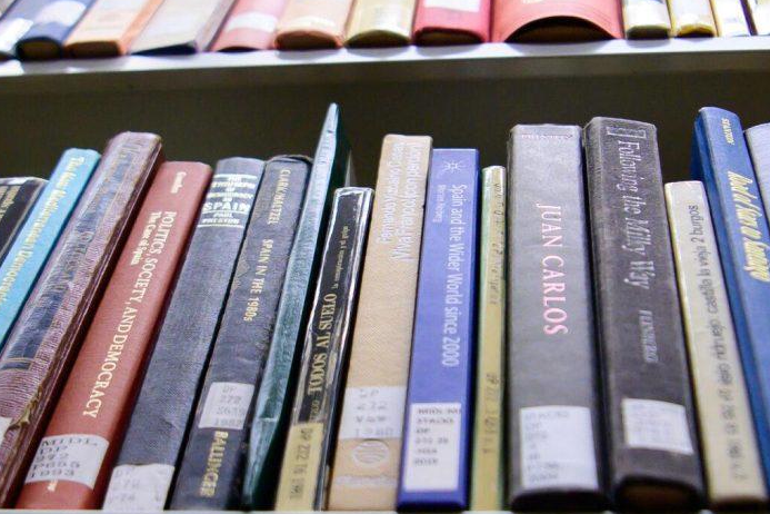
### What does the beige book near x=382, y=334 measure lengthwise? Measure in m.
0.214m.

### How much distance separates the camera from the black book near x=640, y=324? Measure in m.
About 0.578m from the camera.

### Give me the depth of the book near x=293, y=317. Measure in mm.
It's 615mm away.

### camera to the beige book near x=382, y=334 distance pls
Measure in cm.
It's about 60.8cm away.

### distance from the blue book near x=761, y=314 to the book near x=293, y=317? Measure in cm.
It's about 26.6cm.

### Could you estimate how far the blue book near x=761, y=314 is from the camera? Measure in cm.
57.7cm.

